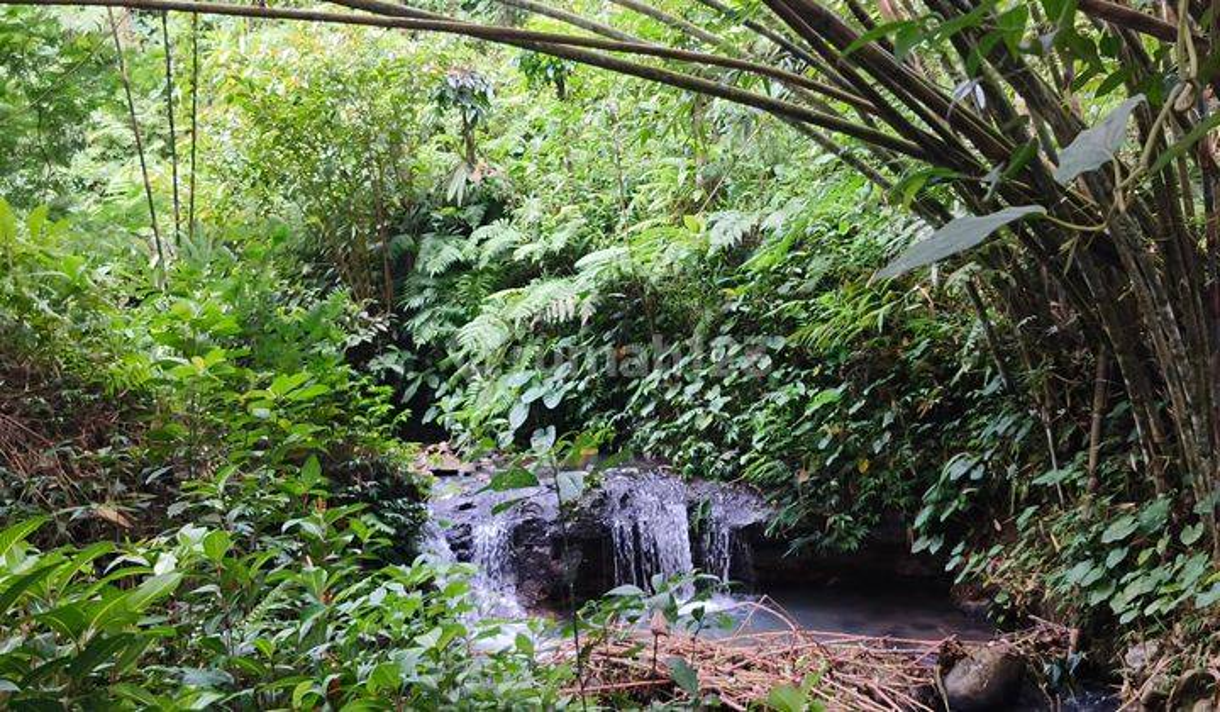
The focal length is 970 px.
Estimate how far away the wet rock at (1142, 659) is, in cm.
282.0
